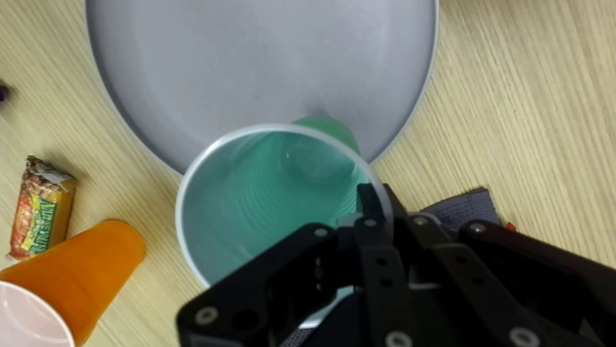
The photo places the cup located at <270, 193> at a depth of 8.8 inches.
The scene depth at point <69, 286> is 10.1 inches.
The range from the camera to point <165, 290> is 14.8 inches.
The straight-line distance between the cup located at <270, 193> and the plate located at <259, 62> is 4.5 inches.
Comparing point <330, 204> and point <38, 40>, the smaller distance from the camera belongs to point <330, 204>.
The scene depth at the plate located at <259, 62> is 10.9 inches.
